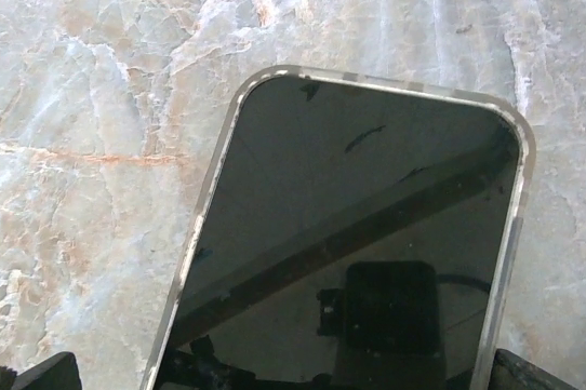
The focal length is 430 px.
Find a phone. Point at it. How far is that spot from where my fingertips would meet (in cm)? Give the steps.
Where the fingertips would meet: at (282, 375), depth ≈ 9.5 cm
Phone: at (328, 333), depth ≈ 10.6 cm
Ahead = object depth − fingertip depth = 10.6 − 9.5 = 1.1 cm
Right of the fingertips ≈ 1.2 cm
Down from the fingertips ≈ -0.7 cm
Straight-line distance = √(ahead² + right² + down²) = √(1.1² + 1.2² + (-0.7)²) = 1.8 cm
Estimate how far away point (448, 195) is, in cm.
10.5
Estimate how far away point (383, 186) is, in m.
0.11
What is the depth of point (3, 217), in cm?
13.7
